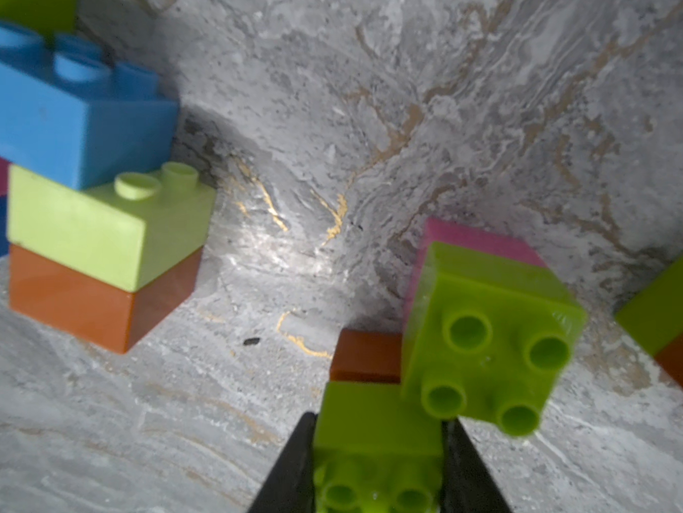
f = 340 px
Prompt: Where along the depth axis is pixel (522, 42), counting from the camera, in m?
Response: about 0.079 metres

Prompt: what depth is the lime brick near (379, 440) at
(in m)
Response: about 0.082 metres

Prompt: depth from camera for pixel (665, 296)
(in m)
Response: about 0.088 metres

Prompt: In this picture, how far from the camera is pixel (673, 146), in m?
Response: about 0.081 metres

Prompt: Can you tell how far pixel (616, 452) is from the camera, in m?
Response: about 0.119 metres

